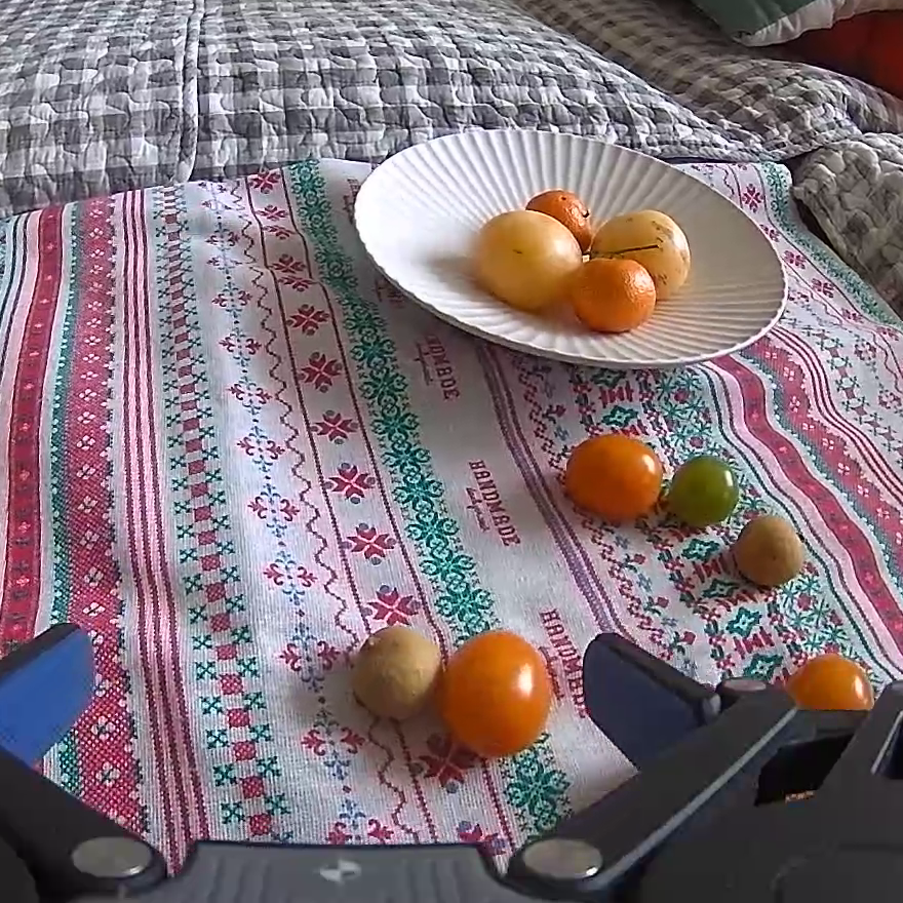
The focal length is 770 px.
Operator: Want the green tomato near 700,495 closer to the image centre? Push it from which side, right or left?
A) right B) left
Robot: A
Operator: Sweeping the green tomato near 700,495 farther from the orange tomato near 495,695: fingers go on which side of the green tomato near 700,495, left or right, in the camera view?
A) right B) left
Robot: B
